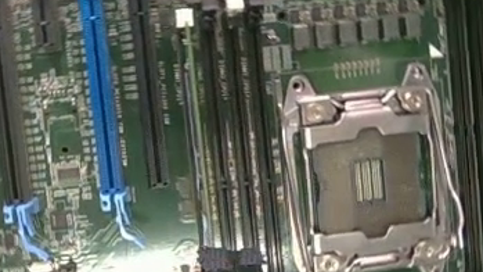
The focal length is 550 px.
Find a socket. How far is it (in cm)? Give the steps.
Location: (368, 175)
Edges: (356, 87), (383, 271)
Size in pixels = √((383 - 356)² + (271 - 87)²) = 186 px
Actual size ≈ 8.6 cm
Distance from the camera = focal length · actual size / size in pixels = 550 · 8.6 / 186 = 25.4 cm
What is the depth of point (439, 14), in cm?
25.4
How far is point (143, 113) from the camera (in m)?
0.241
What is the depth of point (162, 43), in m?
0.245
